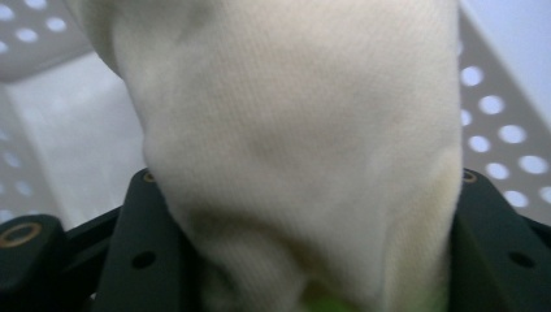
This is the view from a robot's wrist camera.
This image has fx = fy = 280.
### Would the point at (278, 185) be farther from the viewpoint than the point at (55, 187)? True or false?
False.

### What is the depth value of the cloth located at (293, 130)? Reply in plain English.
In camera coordinates, the cloth located at (293, 130) has a depth of 5.3 cm.

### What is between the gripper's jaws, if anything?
A cream-coloured cloth

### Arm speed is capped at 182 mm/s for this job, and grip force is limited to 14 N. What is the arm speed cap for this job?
The arm speed is capped at 182 mm/s.

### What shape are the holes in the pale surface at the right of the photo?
Round or oval

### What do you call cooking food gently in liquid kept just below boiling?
Simmering

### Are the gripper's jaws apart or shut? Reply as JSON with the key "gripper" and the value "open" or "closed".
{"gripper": "open"}

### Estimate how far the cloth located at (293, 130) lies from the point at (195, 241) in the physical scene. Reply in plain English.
distance from the point at (195, 241) to the cloth located at (293, 130) is roughly 3.2 cm

